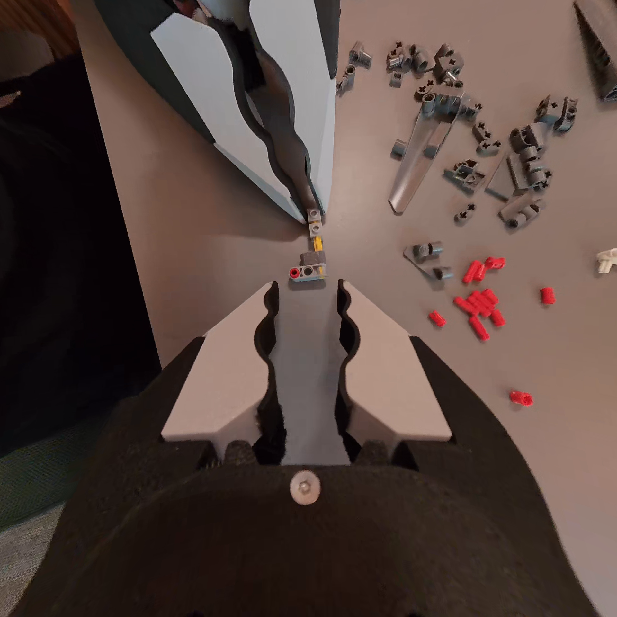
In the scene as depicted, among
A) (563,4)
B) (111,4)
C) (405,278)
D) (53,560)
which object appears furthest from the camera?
(563,4)

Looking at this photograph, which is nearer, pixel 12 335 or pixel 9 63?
pixel 12 335

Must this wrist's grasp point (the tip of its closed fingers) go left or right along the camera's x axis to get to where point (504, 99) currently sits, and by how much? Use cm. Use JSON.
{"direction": "right", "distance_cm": 13.7}

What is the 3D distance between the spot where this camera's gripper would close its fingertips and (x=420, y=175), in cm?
10.6

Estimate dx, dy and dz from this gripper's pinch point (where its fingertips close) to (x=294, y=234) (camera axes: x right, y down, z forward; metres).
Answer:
(-0.009, -0.033, 0.016)

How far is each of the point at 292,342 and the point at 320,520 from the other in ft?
0.379

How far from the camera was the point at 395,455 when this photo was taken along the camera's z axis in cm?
6.5

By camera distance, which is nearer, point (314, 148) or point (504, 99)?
point (314, 148)

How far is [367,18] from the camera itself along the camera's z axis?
0.190 metres

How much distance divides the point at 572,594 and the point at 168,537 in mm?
65

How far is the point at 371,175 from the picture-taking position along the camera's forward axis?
17.4cm

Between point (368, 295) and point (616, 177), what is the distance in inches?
7.36

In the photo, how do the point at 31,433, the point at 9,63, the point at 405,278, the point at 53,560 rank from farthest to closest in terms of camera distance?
1. the point at 9,63
2. the point at 31,433
3. the point at 405,278
4. the point at 53,560

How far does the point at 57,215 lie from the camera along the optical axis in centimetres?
20.5

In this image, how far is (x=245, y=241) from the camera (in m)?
0.168

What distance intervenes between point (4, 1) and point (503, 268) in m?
0.780

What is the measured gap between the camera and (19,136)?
0.687 feet

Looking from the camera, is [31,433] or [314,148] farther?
[31,433]

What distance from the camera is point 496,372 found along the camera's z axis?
0.513 feet

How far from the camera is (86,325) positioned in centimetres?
22.1

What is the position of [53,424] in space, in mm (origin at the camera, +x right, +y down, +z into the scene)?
(-257, 117, 261)

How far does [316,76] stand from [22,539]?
56.03 inches

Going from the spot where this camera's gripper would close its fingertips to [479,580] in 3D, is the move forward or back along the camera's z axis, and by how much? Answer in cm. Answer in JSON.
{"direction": "back", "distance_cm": 11.3}

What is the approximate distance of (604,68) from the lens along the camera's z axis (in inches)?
7.00

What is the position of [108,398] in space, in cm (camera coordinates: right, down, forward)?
(-22.9, 10.3, 29.7)

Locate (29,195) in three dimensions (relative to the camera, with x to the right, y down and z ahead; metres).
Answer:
(-0.207, -0.084, 0.192)

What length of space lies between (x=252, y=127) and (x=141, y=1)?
0.053 metres
